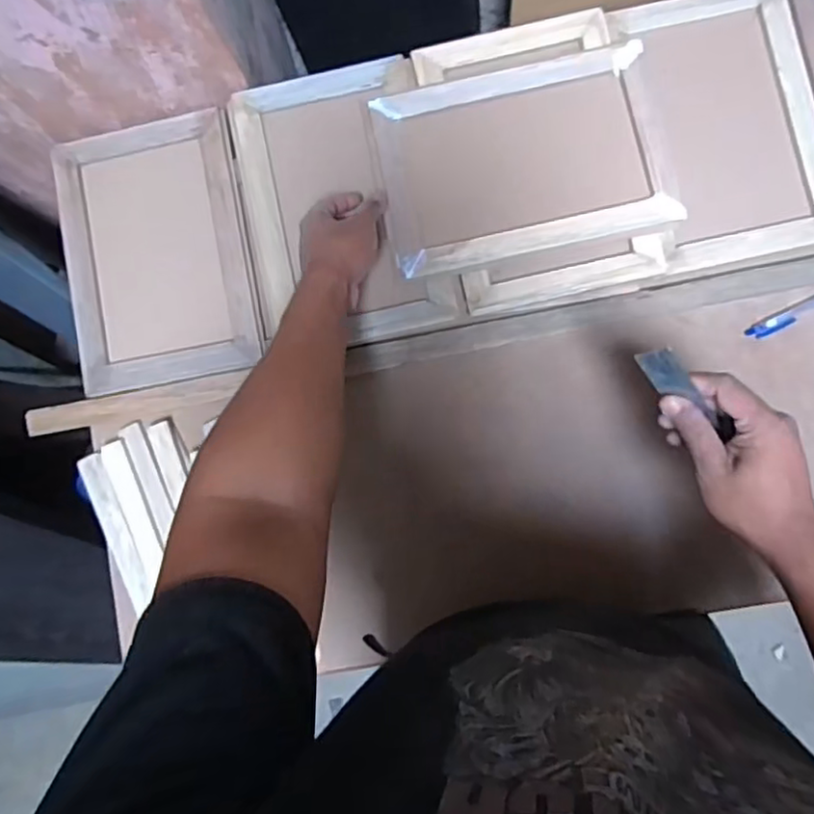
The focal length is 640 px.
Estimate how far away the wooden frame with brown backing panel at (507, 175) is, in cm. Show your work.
Opposite edges: (384, 195), (650, 134)
Physical span ≈ 28.7 cm
Apparent span = √((650 - 384)² + (195 - 134)²) = 273 px
Depth = focal length × physical span / apparent span = 640 × 28.7 / 273 = 67.3 cm
